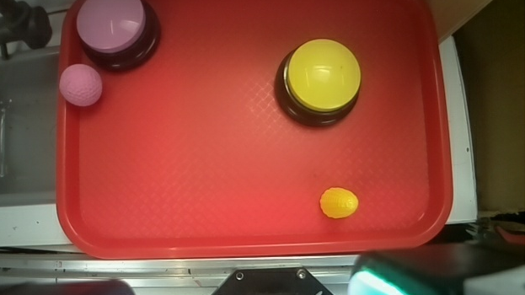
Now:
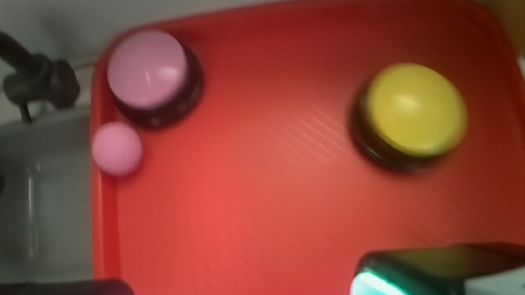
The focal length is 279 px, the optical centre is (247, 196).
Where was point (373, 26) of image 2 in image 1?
[308, 4]
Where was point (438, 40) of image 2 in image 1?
[361, 21]
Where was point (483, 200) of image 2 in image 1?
[375, 155]
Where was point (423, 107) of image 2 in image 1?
[330, 75]
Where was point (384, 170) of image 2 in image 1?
[299, 124]
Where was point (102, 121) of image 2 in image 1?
[69, 62]
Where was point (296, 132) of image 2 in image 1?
[233, 87]
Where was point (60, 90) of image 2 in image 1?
[35, 32]
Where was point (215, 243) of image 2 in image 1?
[159, 170]
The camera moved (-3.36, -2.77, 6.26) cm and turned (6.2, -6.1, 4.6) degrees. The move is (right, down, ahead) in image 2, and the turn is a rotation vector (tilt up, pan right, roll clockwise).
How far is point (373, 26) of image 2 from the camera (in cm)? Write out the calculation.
In image 1: (308, 4)
Lens distortion: too large to triangulate
Depth by eye ≈ 24.8 cm
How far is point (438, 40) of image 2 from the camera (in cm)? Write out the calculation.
In image 1: (361, 21)
Lens distortion: too large to triangulate
Depth by eye ≈ 24.2 cm
